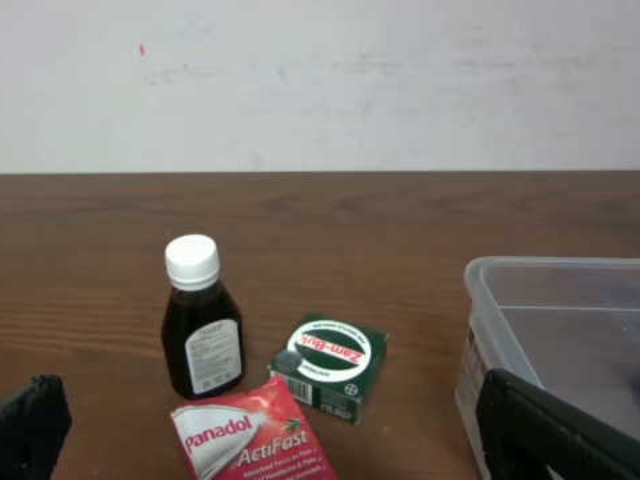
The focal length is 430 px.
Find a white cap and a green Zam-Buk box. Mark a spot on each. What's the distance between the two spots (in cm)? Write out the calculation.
White cap: at (192, 259), depth ≈ 24.3 cm
Green Zam-Buk box: at (328, 362), depth ≈ 28.3 cm
Gap in the image plane ≈ 10.7 cm
Depth gap = 28.3 − 24.3 = 4.0 cm
Distance = √(gap in the image plane² + depth gap²) = √(10.7² + 4.0²) = 11.4 cm
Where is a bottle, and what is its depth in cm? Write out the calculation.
Pixel: (200, 328)
Edges: (164, 318), (239, 314)
Span in the image = √((239 − 164)² + (318 − 314)²) = 75 px
Actual span ≈ 4.6 cm
Distance from the camera = focal length × actual span ÷ span in the image = 430 × 4.6 ÷ 75 = 26.4 cm
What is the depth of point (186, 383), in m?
0.277
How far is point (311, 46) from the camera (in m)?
0.524
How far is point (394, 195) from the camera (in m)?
0.540
